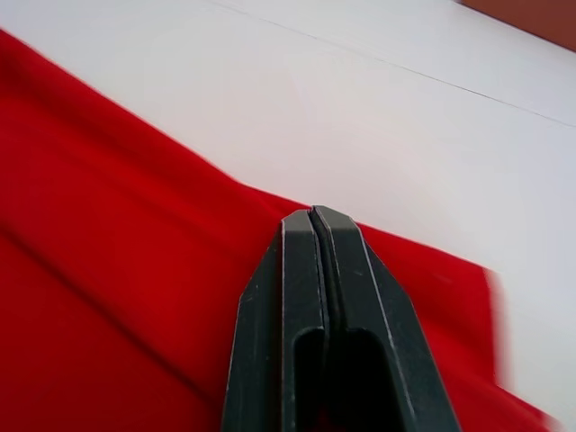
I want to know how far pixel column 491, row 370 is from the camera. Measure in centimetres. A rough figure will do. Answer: 8cm
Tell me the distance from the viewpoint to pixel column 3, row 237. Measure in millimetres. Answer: 86mm
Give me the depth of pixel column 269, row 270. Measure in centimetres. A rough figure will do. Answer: 7cm
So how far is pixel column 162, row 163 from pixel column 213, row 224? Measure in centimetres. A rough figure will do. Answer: 3cm
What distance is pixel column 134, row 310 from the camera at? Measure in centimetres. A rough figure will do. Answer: 8cm
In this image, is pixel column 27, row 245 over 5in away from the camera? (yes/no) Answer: no
